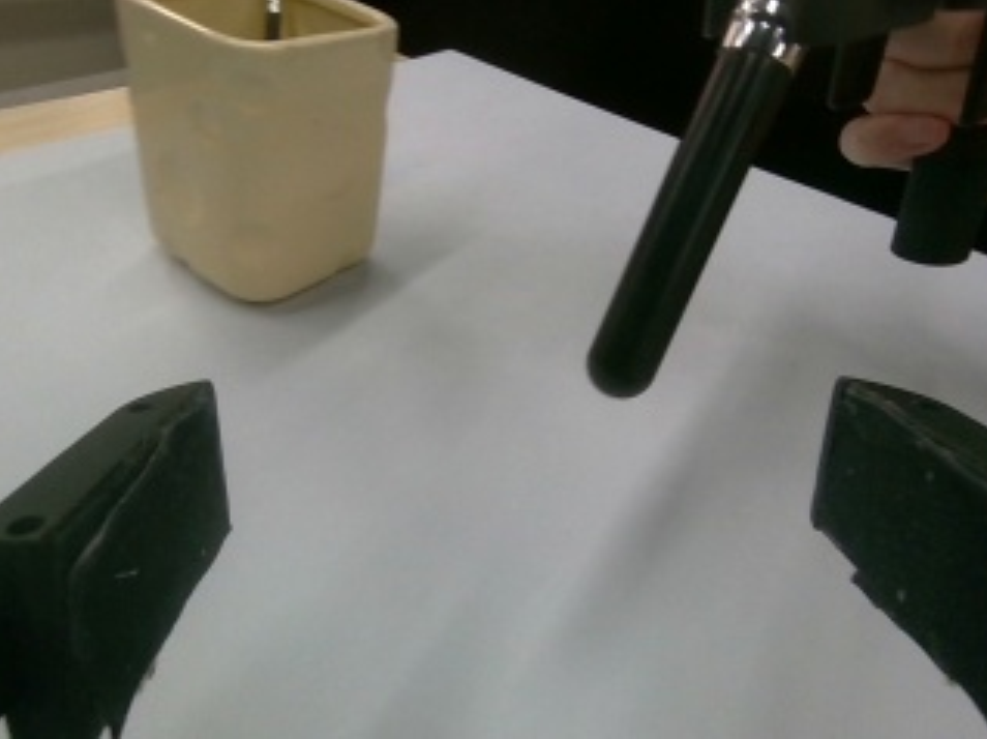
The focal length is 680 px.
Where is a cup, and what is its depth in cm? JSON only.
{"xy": [259, 110], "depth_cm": 22.7}
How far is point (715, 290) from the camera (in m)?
0.365
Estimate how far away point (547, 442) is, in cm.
25.6
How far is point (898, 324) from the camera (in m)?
0.369
